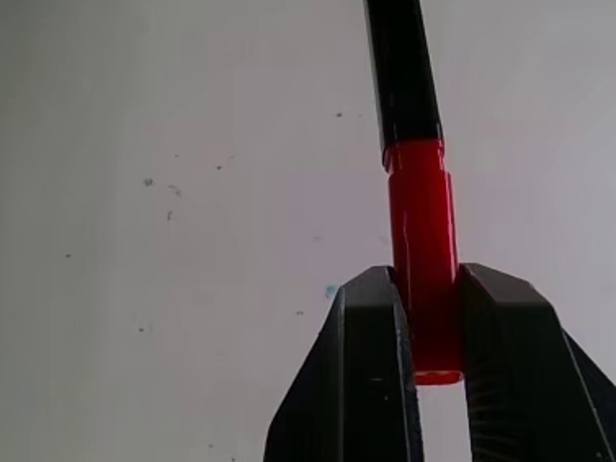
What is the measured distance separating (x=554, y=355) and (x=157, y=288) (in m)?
0.127

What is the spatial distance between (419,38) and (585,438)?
0.074 m

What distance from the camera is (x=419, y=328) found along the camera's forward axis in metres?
0.094

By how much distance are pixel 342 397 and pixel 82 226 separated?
0.424 feet

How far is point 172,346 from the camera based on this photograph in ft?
0.562

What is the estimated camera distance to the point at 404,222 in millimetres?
100

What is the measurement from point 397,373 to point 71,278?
0.124 m

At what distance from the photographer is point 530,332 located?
7.3 cm

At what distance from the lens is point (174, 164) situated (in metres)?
0.193

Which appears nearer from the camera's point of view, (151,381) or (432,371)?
(432,371)

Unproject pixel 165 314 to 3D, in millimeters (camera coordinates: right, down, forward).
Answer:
(-38, 23, 174)

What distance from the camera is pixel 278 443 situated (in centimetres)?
6.5

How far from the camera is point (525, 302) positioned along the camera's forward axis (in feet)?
0.257

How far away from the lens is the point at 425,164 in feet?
0.337

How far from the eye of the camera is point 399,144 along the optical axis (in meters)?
0.104

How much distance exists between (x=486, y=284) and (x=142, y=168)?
12.8 centimetres

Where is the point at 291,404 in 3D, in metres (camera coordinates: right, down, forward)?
(-0.002, 0.019, 0.069)

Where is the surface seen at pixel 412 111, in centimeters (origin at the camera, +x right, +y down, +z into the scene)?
(1.7, -2.0, 10.6)

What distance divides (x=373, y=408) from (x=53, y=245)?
0.428 feet
